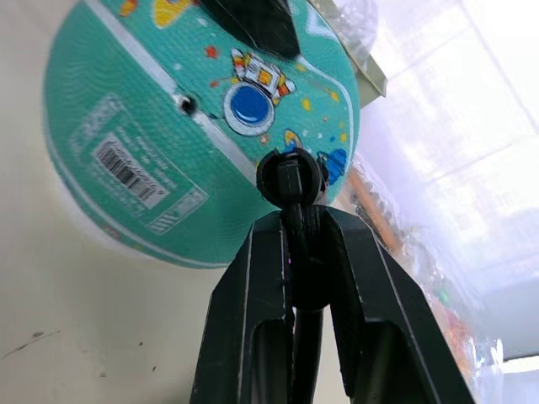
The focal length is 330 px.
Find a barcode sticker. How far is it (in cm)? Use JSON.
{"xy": [111, 153], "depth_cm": 12.4}
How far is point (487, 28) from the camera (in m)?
0.606
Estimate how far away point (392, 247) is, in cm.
49.3
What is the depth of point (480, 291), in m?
0.715
